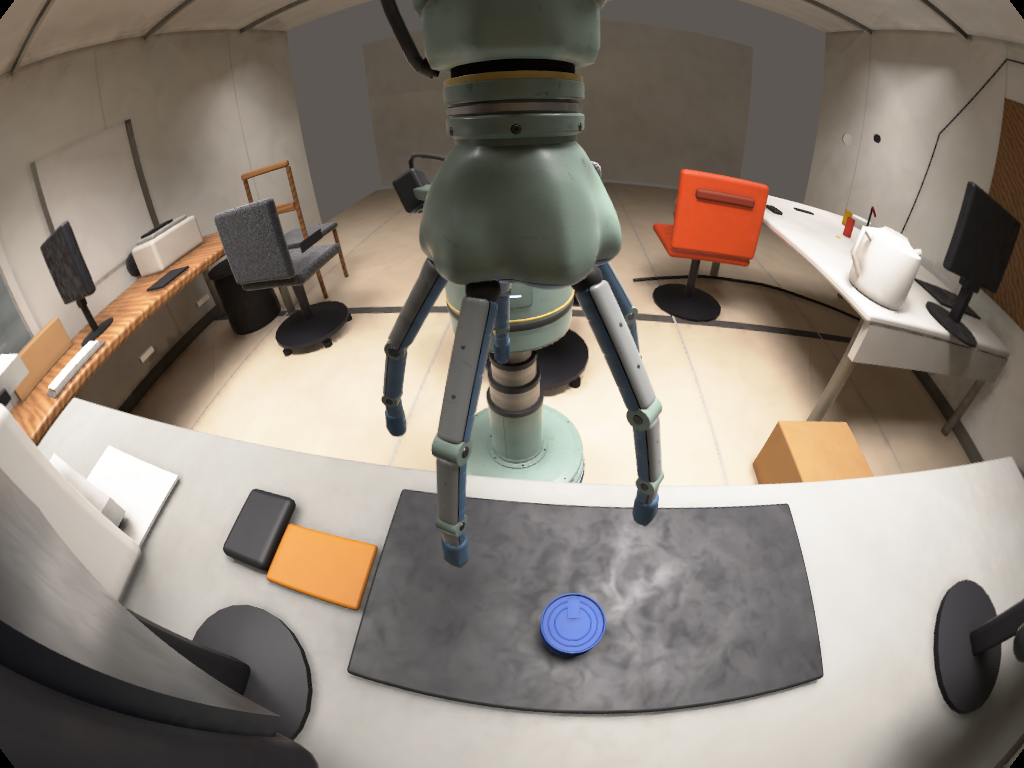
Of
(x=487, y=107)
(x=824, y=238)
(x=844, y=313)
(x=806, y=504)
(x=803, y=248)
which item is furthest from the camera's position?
(x=844, y=313)

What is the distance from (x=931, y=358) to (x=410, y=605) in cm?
216.1

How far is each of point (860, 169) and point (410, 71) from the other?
6.171m

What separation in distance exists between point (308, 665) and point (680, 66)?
6847 millimetres

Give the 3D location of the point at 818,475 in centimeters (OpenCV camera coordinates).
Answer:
(107.7, 32.2, 99.9)

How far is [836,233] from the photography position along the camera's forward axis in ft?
5.429

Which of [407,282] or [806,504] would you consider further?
[407,282]

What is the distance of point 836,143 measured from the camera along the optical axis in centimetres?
227.3

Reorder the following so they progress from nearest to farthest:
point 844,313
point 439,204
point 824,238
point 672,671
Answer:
point 439,204, point 672,671, point 824,238, point 844,313

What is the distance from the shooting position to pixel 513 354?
0.915 metres

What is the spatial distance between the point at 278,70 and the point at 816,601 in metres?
5.276

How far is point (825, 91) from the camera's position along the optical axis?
2.135 metres

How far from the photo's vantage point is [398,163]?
18.220 ft

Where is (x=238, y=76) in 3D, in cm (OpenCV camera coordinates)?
(-264.0, -296.8, 209.1)

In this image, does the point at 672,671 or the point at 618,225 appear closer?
the point at 618,225

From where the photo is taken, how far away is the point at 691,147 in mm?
4759

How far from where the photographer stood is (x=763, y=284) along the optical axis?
2.587 metres

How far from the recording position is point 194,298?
2.386 meters

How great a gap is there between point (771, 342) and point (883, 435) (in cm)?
95.2

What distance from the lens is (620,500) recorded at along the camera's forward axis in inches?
20.31

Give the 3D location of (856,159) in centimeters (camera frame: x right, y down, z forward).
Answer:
(326.3, -212.6, 205.5)

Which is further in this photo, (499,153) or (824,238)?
(824,238)

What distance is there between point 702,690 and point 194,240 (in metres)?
3.213
